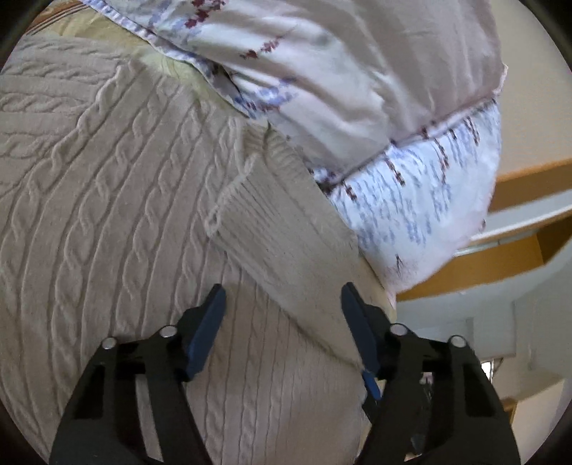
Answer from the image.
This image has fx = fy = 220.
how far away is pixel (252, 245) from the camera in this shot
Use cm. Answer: Estimated at 15 cm.
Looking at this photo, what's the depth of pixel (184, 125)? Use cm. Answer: About 12 cm.
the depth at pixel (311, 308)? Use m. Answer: 0.20 m from the camera.
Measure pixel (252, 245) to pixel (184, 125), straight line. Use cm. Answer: I'd say 9 cm.
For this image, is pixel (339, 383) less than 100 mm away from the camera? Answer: no
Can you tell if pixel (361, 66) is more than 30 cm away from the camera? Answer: no
